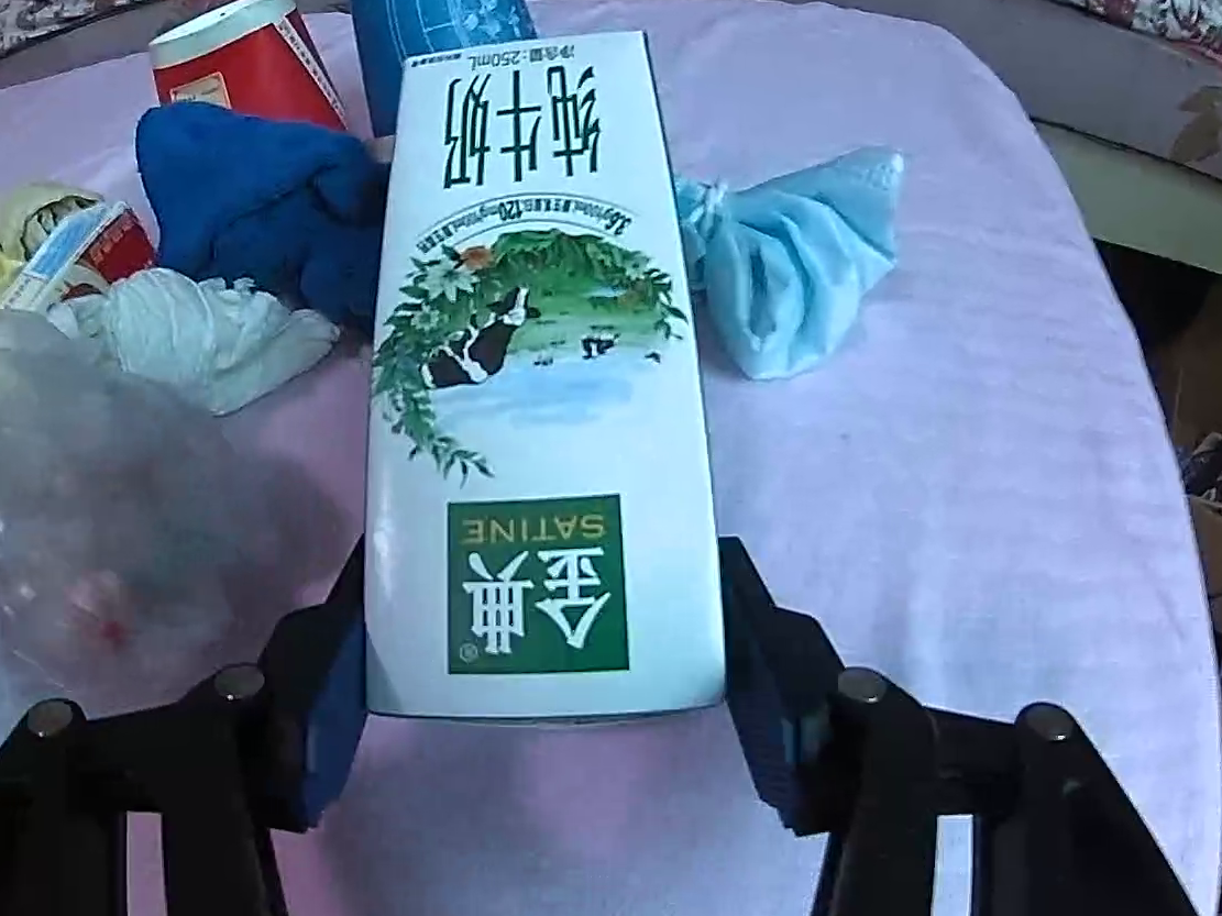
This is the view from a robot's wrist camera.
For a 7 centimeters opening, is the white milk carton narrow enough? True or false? True.
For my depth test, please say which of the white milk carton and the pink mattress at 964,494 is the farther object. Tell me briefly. Farther: the pink mattress
